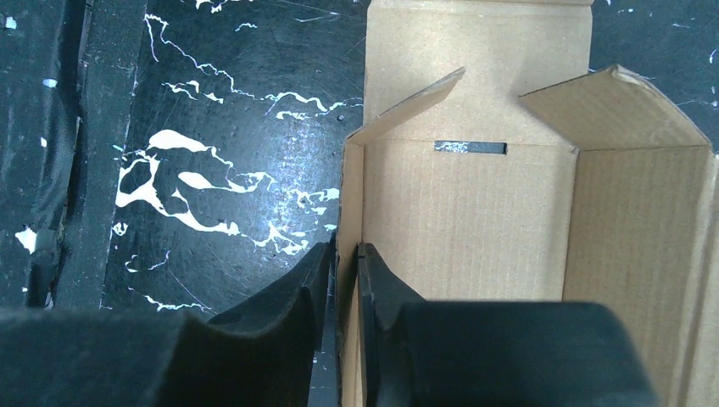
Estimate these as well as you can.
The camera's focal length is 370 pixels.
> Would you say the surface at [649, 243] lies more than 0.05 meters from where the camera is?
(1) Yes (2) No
1
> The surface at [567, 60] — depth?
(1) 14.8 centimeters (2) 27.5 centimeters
1
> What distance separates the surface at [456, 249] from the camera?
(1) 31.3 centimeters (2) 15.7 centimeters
2
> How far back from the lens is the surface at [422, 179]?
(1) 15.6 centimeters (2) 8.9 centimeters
1
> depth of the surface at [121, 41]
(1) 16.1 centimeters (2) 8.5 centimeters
1
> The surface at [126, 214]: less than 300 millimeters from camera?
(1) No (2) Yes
2
